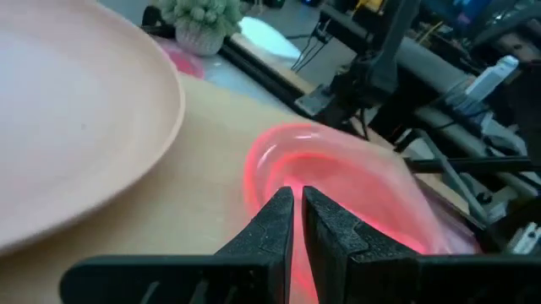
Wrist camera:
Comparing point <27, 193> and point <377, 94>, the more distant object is point <377, 94>.
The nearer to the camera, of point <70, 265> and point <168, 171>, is point <70, 265>.
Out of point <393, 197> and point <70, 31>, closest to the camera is point <70, 31>.
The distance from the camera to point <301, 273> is 13.3 centimeters.
